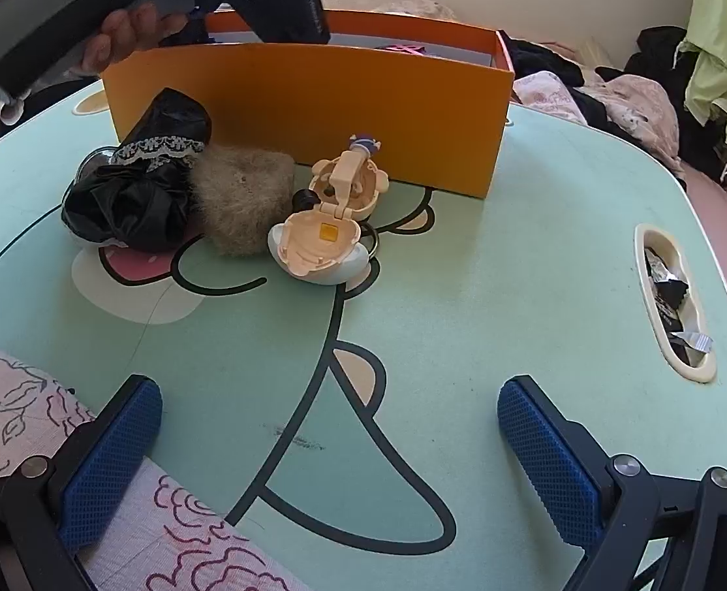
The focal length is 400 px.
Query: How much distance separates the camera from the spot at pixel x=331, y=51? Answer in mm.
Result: 142mm
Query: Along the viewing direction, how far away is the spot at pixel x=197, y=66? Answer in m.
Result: 0.155m
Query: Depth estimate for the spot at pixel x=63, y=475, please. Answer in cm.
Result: 5.7cm
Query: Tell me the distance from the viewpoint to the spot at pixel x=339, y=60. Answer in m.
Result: 0.144m
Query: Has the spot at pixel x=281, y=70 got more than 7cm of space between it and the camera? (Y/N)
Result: Y
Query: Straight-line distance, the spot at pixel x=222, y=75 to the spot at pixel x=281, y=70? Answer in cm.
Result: 3.0cm
